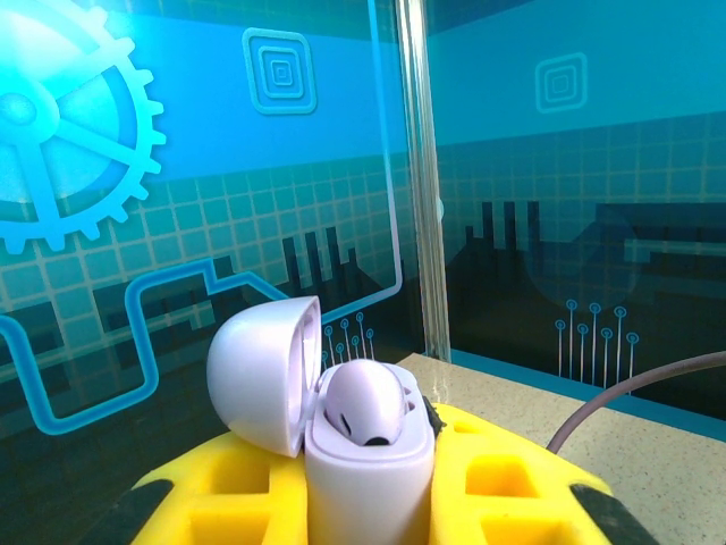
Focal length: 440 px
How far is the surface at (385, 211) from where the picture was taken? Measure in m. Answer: The depth is 0.818 m.
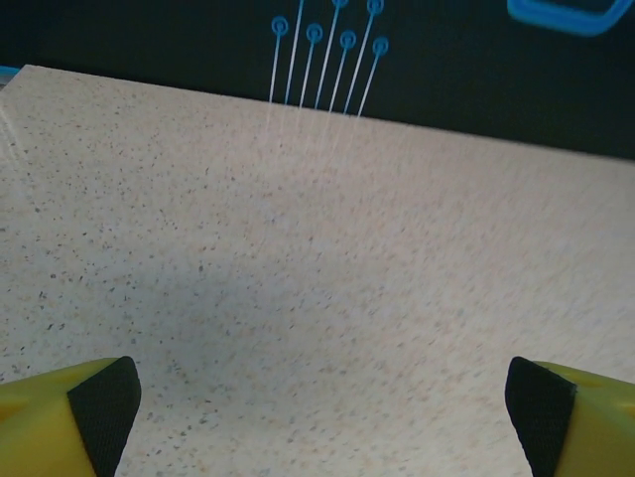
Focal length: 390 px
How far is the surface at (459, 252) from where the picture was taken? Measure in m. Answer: The depth is 0.362 m.
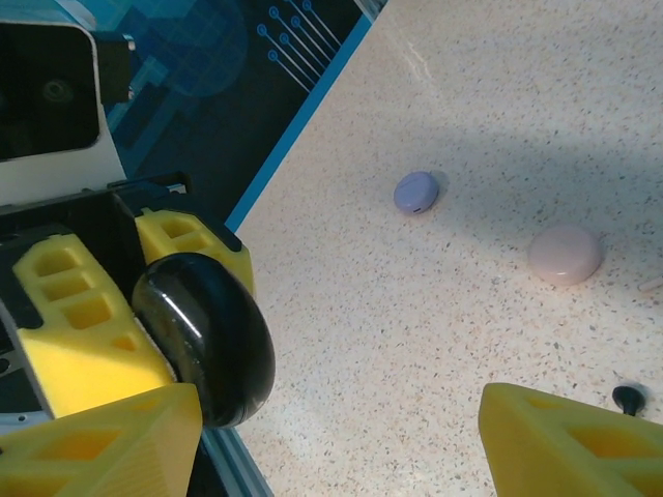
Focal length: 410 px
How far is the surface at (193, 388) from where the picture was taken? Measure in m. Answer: The depth is 0.091 m.
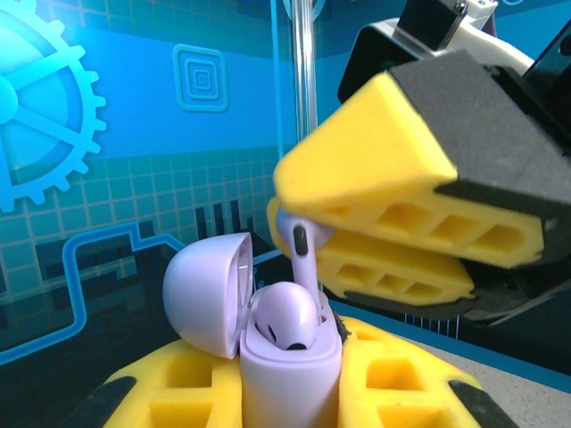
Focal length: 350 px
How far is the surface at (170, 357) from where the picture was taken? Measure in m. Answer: The depth is 0.068 m.
